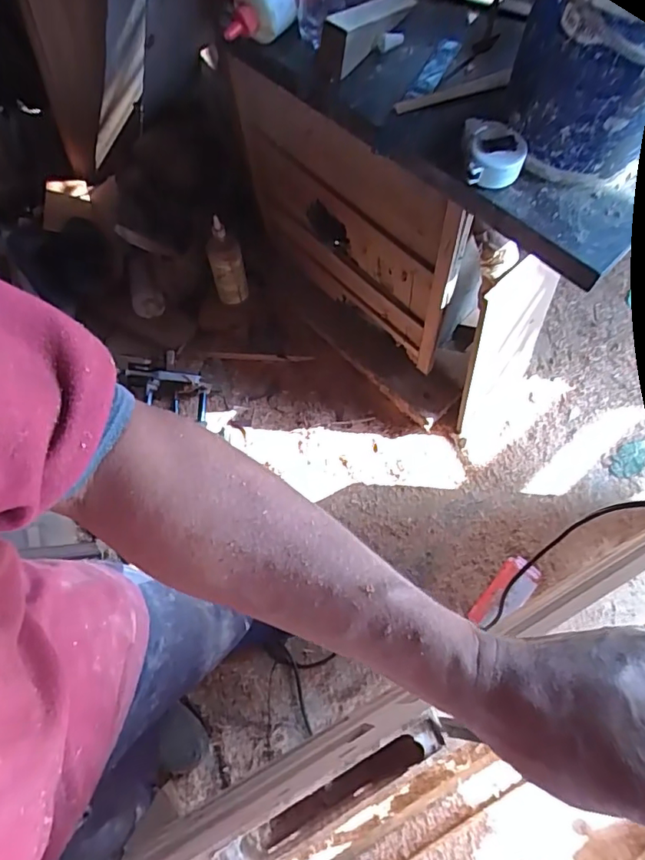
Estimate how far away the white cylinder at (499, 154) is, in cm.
53.9
